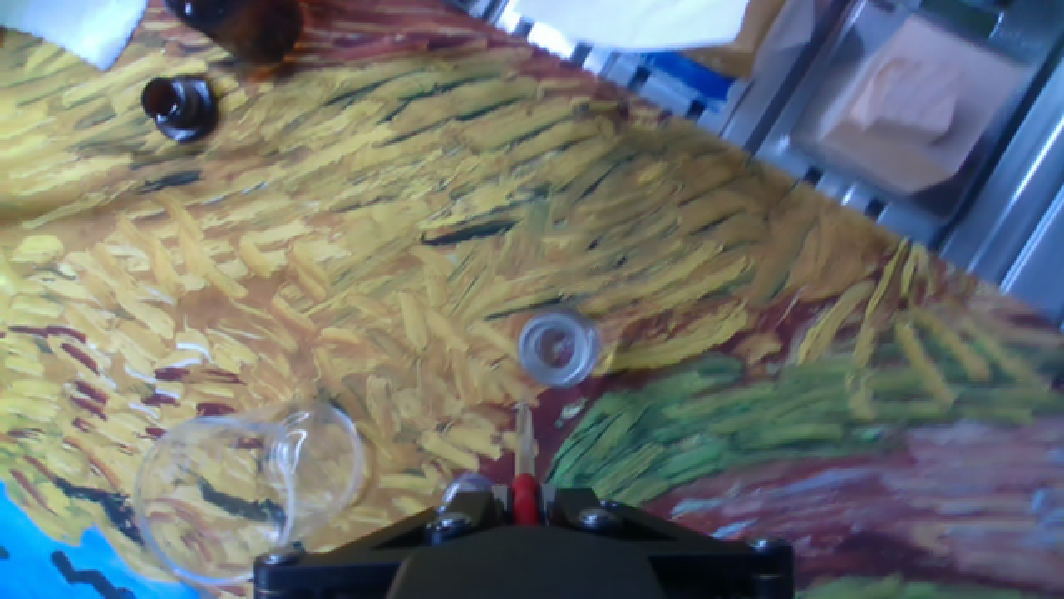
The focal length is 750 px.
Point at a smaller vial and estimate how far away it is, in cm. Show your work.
Location: (559, 346)
Opposite edges: (519, 348), (599, 348)
Apparent size = 599 - 519 = 80 px
Actual size ≈ 4.3 cm
Depth = focal length * actual size / apparent size = 750 * 4.3 / 80 = 40.3 cm
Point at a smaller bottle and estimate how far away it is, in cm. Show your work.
Location: (178, 102)
Opposite edges: (176, 77), (184, 142)
Apparent size = sqrt((184 - 176)^2 + (142 - 77)^2) = 65 px
Actual size ≈ 4.1 cm
Depth = focal length * actual size / apparent size = 750 * 4.1 / 65 = 47.3 cm
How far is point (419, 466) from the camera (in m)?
0.47
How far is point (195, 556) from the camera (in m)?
0.49
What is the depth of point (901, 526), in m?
0.43
